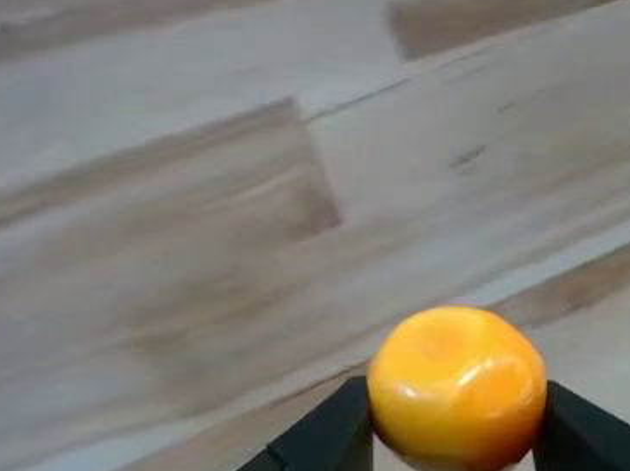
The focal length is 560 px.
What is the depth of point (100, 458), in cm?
16.8
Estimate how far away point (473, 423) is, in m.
0.089
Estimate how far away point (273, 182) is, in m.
0.178
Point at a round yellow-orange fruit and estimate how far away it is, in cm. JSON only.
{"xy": [456, 375], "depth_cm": 9.1}
